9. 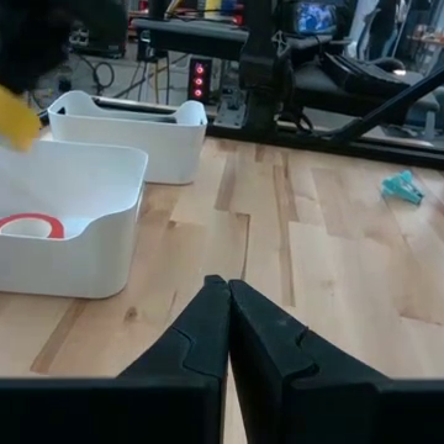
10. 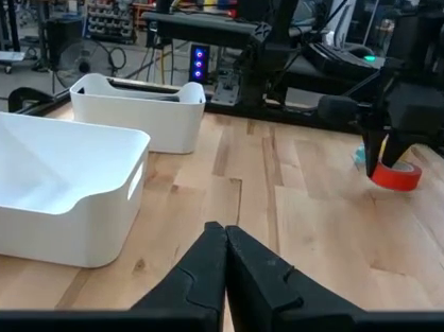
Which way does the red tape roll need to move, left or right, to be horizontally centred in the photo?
left
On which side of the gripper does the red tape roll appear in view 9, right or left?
left
